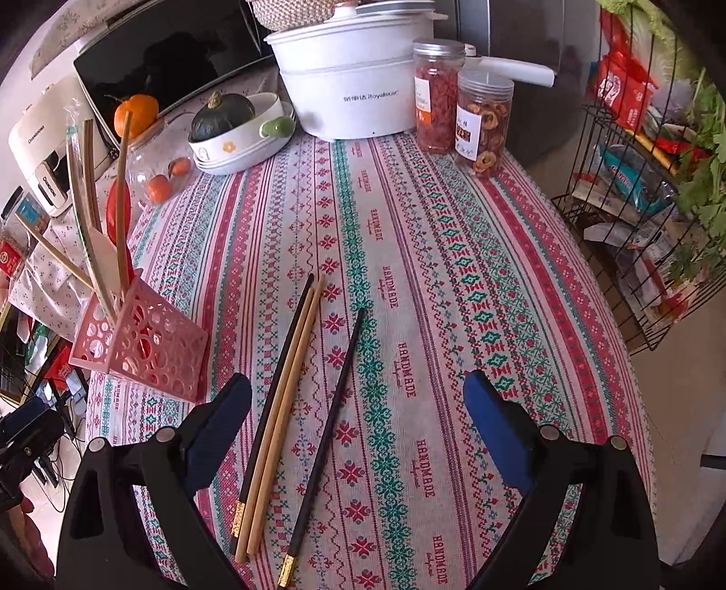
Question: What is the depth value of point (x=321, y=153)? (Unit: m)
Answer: 0.342 m.

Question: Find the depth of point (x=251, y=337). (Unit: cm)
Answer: 22.4 cm.

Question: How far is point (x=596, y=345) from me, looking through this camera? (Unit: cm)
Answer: 16.2 cm.

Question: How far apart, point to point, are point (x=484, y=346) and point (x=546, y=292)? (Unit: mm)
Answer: 79 mm.

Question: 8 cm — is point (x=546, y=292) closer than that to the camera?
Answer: No.

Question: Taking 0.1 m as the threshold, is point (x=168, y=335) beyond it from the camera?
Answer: Yes.

